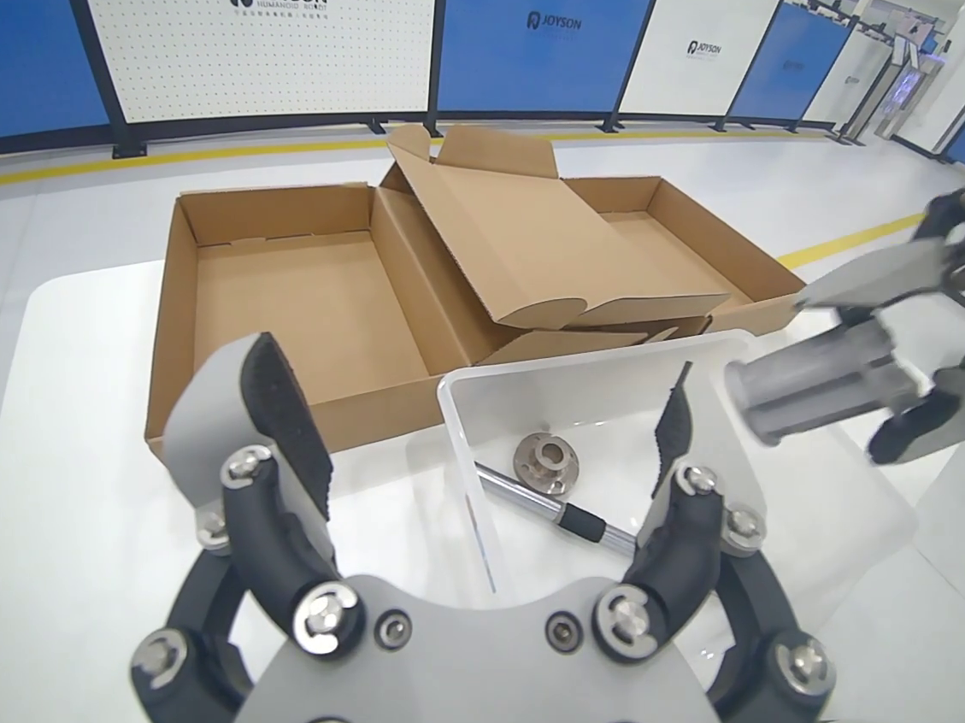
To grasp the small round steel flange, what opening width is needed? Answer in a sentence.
The width across the small round steel flange works out to 2.2 in.
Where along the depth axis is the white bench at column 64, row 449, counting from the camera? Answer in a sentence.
The scene depth at the white bench is 12.6 in.
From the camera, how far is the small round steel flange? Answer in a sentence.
The small round steel flange lies at roughly 13.5 in from the camera.
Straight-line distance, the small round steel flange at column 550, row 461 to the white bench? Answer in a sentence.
A straight line from the small round steel flange to the white bench would be 15.9 in long.
